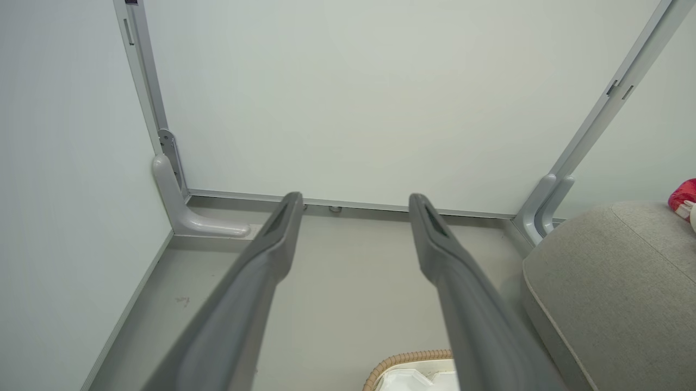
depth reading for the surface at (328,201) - 71.8 cm
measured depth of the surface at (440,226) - 8.8 cm
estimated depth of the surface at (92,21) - 28.9 cm
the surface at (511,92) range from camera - 57.5 cm
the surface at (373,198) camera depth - 72.3 cm
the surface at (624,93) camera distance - 59.8 cm
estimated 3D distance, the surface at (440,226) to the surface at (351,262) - 60.7 cm
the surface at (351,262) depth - 66.8 cm
